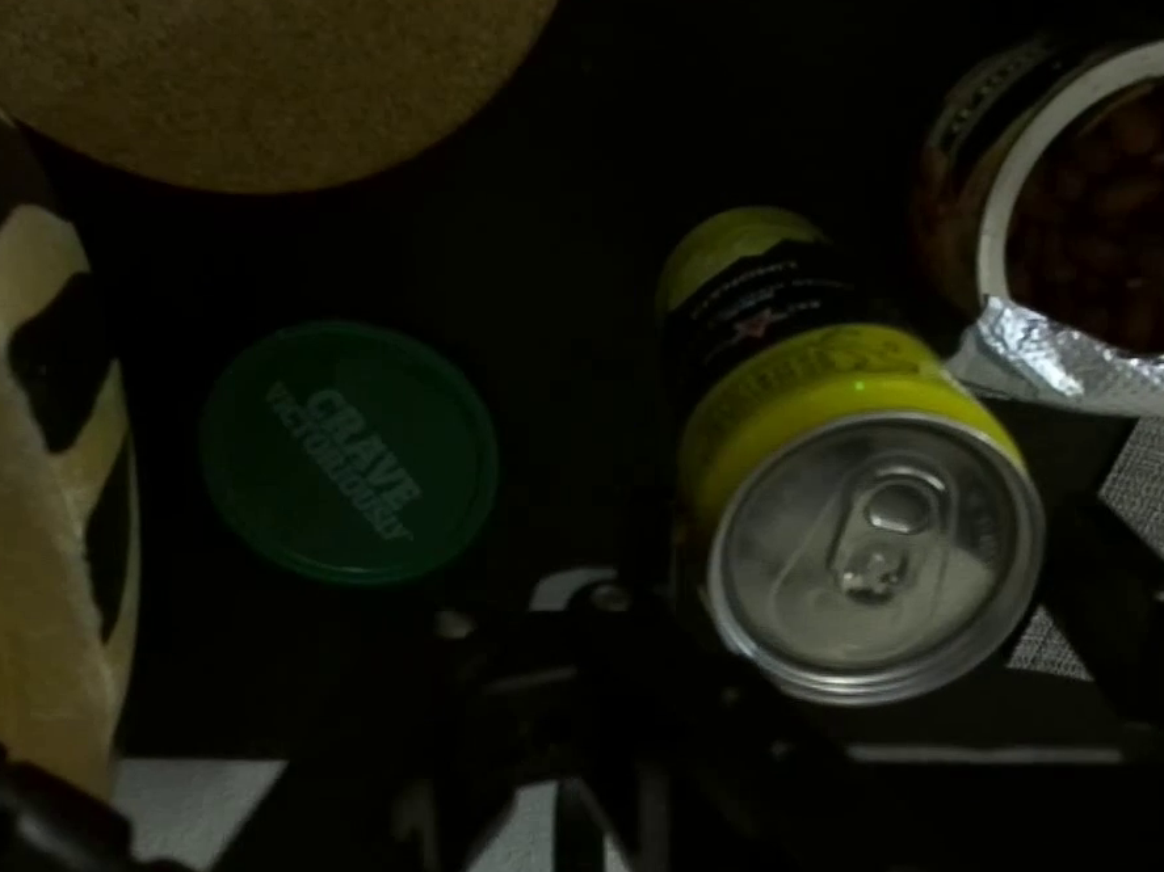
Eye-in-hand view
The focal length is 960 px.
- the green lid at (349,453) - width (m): 0.09
